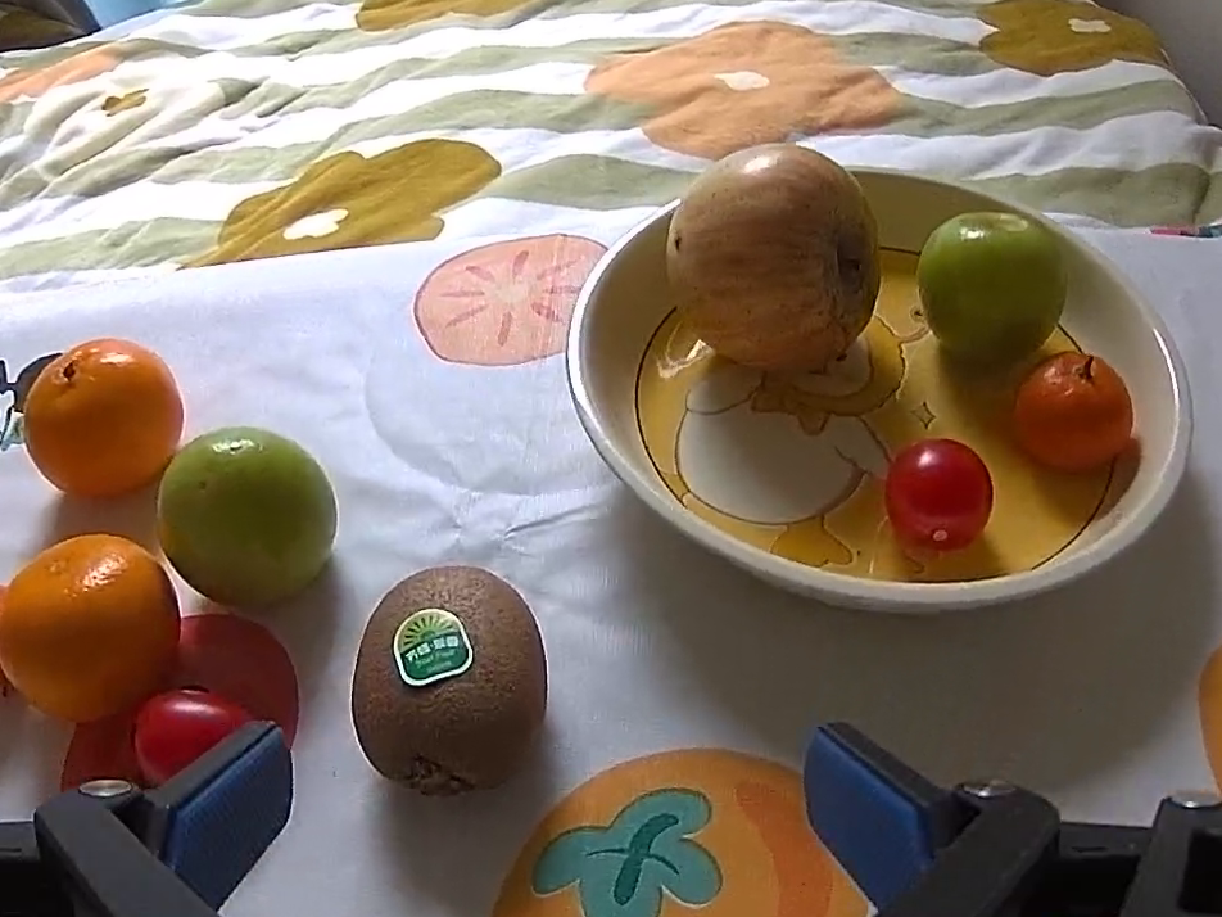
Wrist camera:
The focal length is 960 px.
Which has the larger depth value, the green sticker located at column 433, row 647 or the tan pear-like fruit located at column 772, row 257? tan pear-like fruit
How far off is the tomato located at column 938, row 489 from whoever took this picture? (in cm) 24.6
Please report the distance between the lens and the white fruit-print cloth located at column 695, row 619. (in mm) 265
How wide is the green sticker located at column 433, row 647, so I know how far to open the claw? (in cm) 2.0
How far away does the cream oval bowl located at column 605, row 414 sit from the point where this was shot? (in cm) 27.7
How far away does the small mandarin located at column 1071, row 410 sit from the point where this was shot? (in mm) 253
